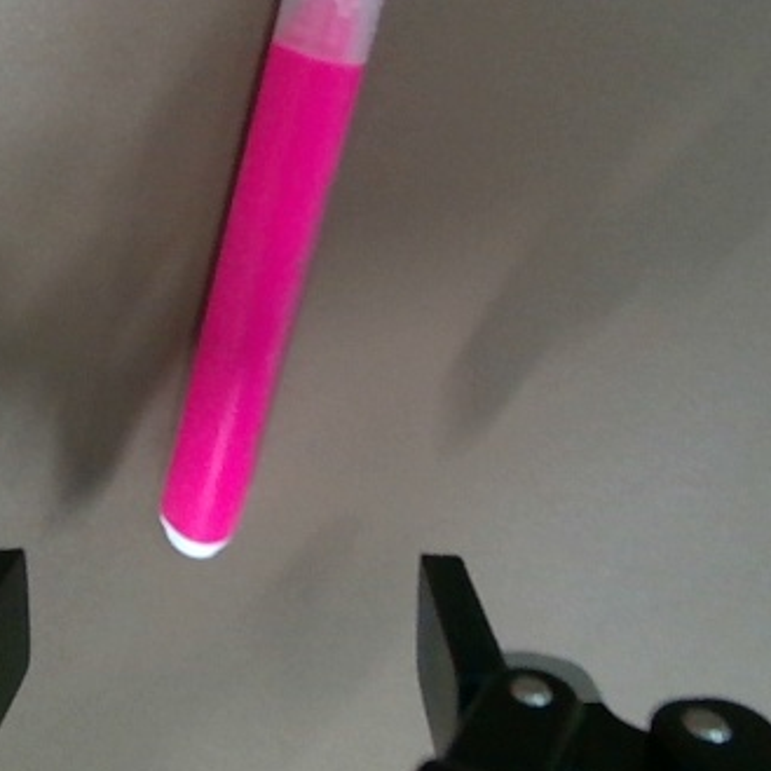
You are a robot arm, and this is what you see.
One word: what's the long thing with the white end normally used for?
Writing
Report fingertip-to-magenta pen at column 275, row 244 range.
2.5 inches
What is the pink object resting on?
A plain grey surface
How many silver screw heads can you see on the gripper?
Two silver screw heads are visible.
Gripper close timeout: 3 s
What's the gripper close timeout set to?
The gripper close timeout is 3 s.
